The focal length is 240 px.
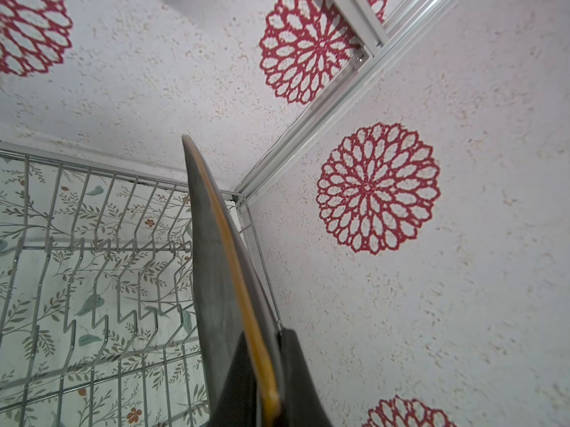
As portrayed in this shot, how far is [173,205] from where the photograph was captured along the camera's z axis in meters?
0.452

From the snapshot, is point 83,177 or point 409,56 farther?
point 409,56

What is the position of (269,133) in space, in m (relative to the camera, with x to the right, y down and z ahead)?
(-0.035, -0.161, 0.511)

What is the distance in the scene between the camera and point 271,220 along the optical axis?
56.9cm

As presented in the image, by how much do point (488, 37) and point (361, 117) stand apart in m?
0.179

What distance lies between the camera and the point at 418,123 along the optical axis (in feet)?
1.240

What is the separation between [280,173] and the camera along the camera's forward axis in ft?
1.835

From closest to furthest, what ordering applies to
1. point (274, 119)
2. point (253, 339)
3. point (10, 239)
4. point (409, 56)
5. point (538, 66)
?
point (253, 339), point (10, 239), point (538, 66), point (409, 56), point (274, 119)

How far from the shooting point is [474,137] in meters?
0.329

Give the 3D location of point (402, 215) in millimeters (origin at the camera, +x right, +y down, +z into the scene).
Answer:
(178, 2, 381)

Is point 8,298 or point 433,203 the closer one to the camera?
point 8,298

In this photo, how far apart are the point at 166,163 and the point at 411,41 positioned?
48.4cm

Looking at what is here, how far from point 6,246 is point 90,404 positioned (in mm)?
197

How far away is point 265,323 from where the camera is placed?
0.287ft

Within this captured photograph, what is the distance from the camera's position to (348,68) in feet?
1.409

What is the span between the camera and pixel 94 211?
0.347m

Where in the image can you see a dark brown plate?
(215, 277)

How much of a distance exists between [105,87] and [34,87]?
0.083 metres
